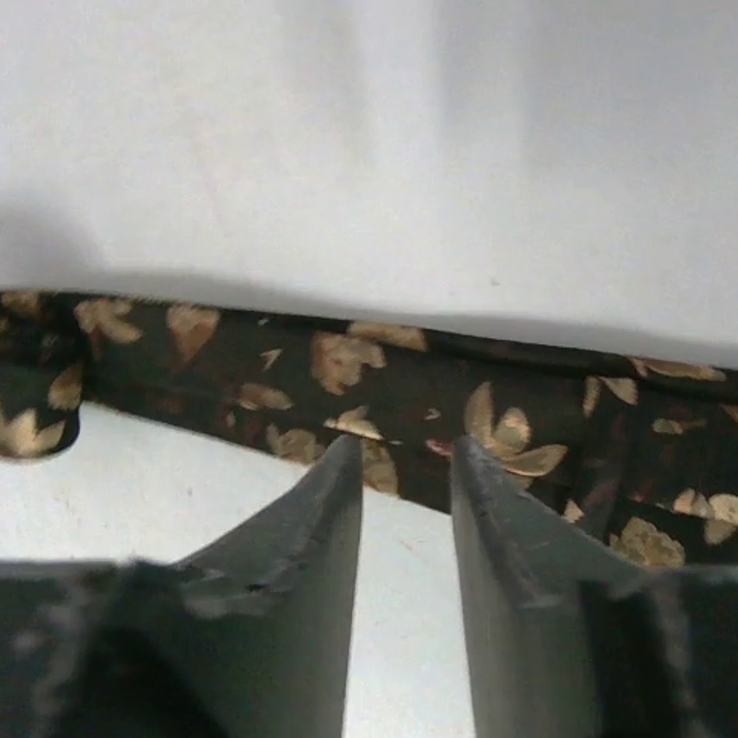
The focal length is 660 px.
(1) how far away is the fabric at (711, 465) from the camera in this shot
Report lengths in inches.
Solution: 7.1 in
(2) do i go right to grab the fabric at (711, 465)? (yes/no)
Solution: yes
